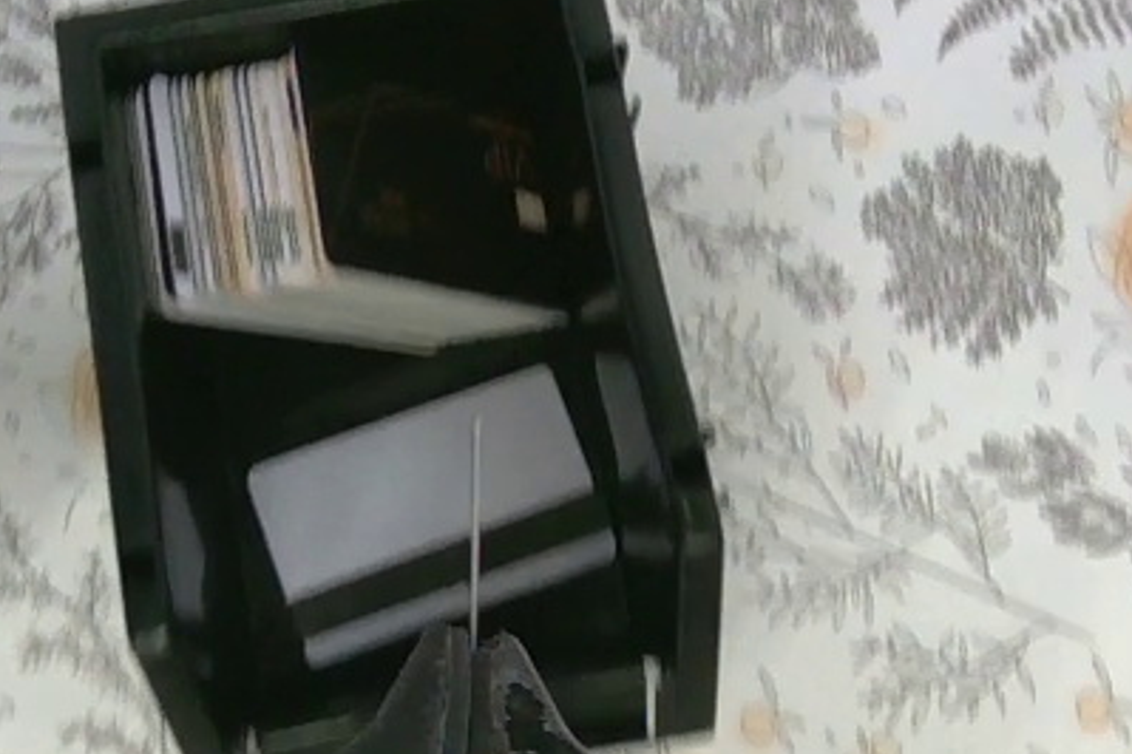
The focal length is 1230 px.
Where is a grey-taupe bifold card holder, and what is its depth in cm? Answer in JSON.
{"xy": [404, 435], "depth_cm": 32.6}
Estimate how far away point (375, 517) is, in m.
0.323
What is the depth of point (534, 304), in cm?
31.4
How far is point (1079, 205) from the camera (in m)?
0.340
